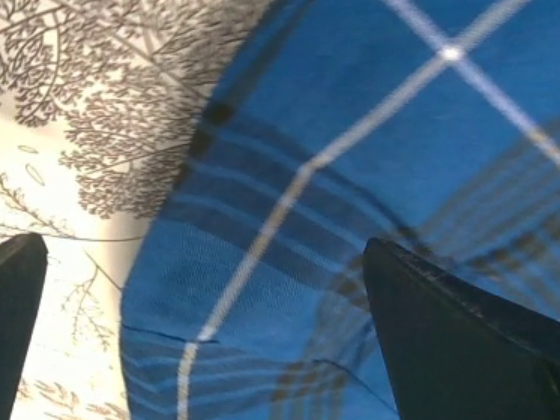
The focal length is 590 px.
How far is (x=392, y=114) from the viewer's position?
0.153 meters

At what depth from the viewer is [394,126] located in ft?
0.511

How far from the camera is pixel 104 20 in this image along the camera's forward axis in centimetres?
14.2

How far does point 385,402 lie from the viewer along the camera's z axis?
0.244 meters

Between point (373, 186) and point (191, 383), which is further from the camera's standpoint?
point (191, 383)

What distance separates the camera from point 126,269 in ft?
0.673

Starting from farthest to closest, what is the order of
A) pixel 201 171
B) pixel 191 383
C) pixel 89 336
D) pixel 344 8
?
pixel 89 336
pixel 191 383
pixel 201 171
pixel 344 8

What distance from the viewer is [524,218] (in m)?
0.190

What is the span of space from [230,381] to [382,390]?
0.064 m

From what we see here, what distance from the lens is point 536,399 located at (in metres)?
0.077

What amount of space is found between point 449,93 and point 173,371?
0.123 metres

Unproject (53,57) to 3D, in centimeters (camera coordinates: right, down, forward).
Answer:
(-6.0, -4.0, 14.7)

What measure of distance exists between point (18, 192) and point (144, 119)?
0.050 meters

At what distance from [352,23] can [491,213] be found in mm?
81

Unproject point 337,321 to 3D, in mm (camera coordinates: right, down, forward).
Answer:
(18, 37, 200)

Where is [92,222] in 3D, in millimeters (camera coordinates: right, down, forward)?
(-62, 4, 189)

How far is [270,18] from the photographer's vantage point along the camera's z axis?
13.5cm

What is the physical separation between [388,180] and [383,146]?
0.013 metres

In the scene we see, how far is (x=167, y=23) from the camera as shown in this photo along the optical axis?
145 mm

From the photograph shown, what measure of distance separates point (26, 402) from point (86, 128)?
15.8 centimetres

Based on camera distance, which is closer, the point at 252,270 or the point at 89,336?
the point at 252,270

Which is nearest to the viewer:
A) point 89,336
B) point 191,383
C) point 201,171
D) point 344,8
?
point 344,8

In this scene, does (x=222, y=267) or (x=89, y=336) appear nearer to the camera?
(x=222, y=267)
